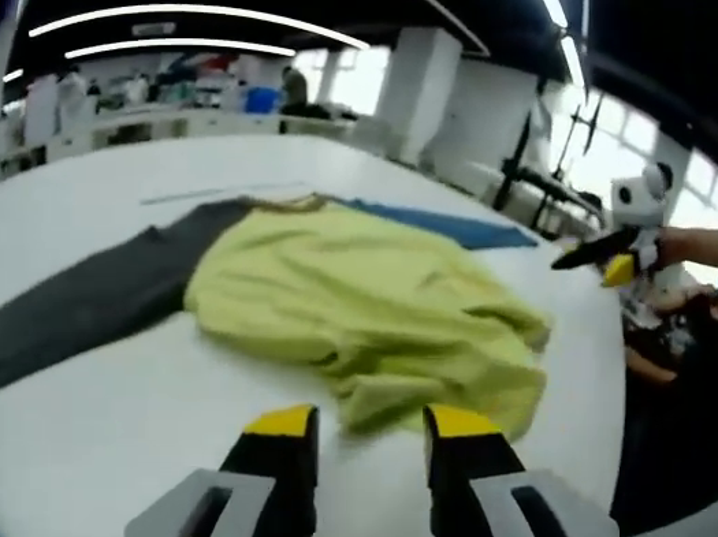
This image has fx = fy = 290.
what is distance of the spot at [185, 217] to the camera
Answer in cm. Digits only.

29.1

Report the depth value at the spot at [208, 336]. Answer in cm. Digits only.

16.8

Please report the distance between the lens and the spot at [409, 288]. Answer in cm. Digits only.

26.0

